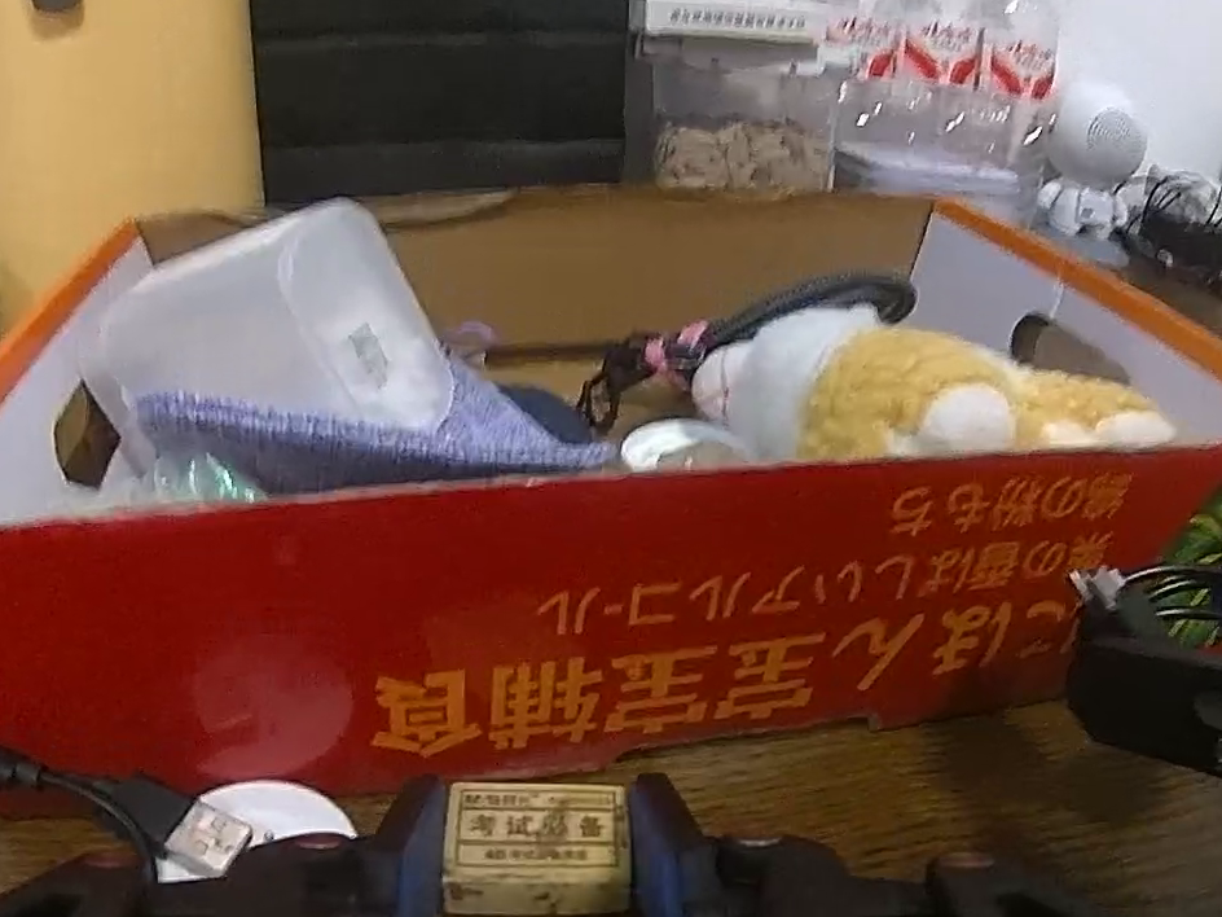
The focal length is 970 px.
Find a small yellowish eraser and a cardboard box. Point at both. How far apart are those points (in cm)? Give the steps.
Small yellowish eraser: pixel (528, 849), depth ≈ 14.1 cm
Cardboard box: pixel (369, 637), depth ≈ 16.0 cm
Difference across the image ≈ 4.1 cm
Depth difference = 16.0 - 14.1 = 1.9 cm
Total distance = √(difference across the image² + depth difference²) = √(4.1² + 1.9²) = 4.5 cm
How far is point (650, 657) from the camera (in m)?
0.173
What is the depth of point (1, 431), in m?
0.191
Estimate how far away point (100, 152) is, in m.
0.342
